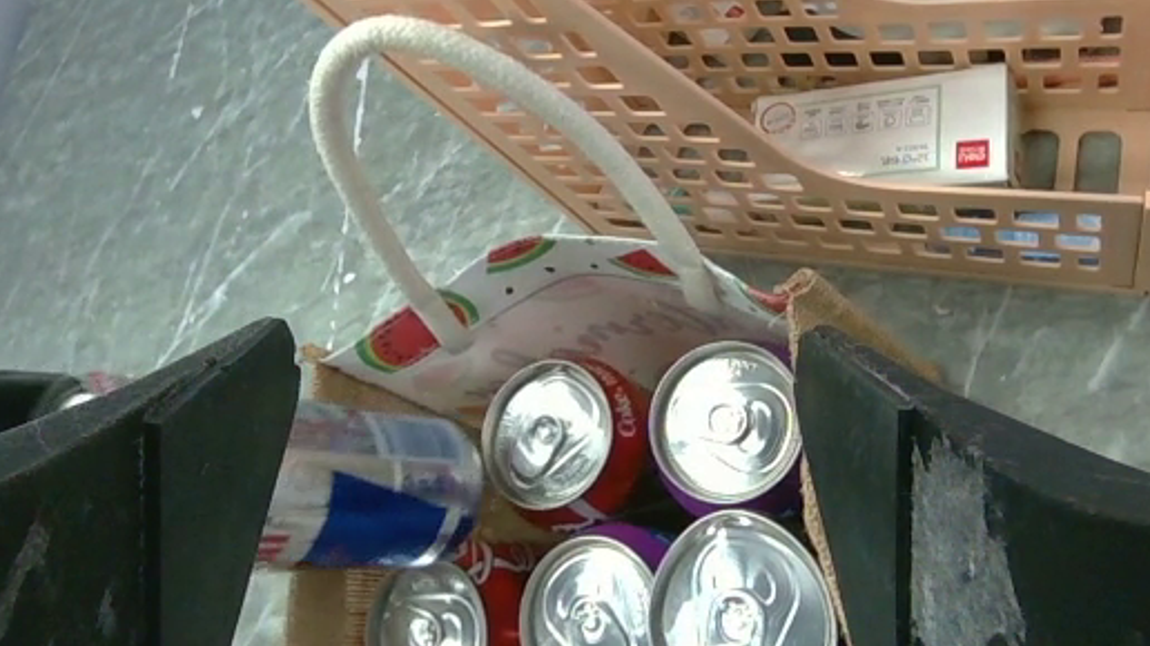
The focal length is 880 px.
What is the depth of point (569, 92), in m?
0.317
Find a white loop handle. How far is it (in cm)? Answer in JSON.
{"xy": [391, 34], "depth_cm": 23.4}
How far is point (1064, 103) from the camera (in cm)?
37.9
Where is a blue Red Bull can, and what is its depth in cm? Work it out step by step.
Pixel: (375, 491)
Endpoints: (363, 565), (385, 415)
Size in pixels = √((385 − 363)² + (565 − 415)²) = 152 px
Actual size ≈ 4.7 cm
Depth = focal length × actual size ÷ size in pixels = 880 × 4.7 ÷ 152 = 27.2 cm
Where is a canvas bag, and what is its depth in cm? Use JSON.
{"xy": [634, 306], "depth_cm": 34.4}
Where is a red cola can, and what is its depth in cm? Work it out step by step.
Pixel: (564, 431)
Endpoints: (567, 361), (567, 529)
Size in pixels = 529 − 361 = 168 px
Actual size ≈ 5.9 cm
Depth = focal length × actual size ÷ size in pixels = 880 × 5.9 ÷ 168 = 30.9 cm
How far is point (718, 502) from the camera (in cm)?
28.0
